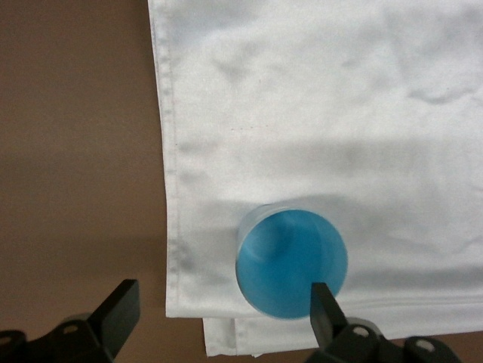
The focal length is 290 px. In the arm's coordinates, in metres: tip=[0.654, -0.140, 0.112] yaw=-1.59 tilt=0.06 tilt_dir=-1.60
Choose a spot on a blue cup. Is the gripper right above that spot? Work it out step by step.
Blue cup: pixel (290, 249)
Spot straight below the gripper: (226, 242)
Error right in the picture ~ 0.059 m
Error up in the picture ~ -0.007 m
Picture right, in the arm's axes = (cos(yaw), sin(yaw)) = (cos(-1.59), sin(-1.59)) = (-0.019, -1.000)
Picture up, in the arm's axes = (-sin(yaw), cos(yaw)) = (1.000, -0.019)
Move = error right * picture right + error up * picture up = 0.059 * (-0.019, -1.000) + (-0.007) * (1.000, -0.019) = (-0.008, -0.059) m
Goal = tip + move = (0.654, -0.140) + (-0.008, -0.059) = (0.646, -0.199) m
Length of the move = sqrt((-0.008)**2 + (-0.059)**2) = 0.060 m
Lined up (within 0.02 m)? 0.060 >= 0.02, so no
